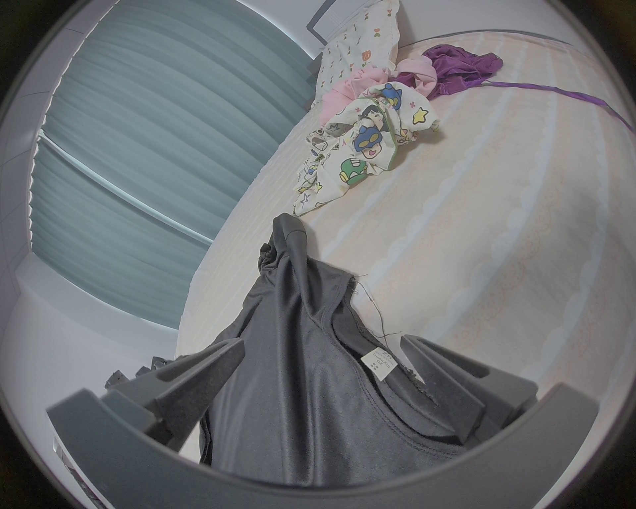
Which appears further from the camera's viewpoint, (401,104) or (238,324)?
(238,324)

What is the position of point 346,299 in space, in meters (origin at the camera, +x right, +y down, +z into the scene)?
(0.029, 0.045, 0.171)

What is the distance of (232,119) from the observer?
100.6cm

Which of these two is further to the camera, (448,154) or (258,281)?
(258,281)

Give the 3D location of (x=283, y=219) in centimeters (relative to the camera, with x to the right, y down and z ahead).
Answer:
(-6.4, -6.7, 32.0)

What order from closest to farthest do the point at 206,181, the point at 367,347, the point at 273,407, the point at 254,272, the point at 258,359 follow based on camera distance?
the point at 367,347 < the point at 273,407 < the point at 258,359 < the point at 254,272 < the point at 206,181

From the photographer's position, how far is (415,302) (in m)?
0.129

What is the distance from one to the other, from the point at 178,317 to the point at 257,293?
2441 mm

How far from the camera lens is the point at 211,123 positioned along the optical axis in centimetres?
95.9

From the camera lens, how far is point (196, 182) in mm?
1156

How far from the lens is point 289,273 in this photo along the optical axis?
0.802 ft

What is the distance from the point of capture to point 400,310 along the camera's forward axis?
13.5 centimetres

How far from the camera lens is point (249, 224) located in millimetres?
579

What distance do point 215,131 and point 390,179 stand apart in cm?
144.1

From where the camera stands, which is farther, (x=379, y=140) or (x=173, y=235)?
(x=173, y=235)

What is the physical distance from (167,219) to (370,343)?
5.729 ft

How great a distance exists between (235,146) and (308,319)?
1455mm

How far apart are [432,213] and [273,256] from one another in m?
0.247

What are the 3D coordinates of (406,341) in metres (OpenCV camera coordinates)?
(0.049, 0.047, 0.082)

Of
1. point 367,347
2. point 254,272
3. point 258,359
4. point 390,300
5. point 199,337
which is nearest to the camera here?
point 367,347

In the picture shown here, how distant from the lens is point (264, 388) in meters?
0.195

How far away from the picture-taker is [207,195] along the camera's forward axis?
125.1cm

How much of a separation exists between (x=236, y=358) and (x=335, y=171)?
0.844 feet
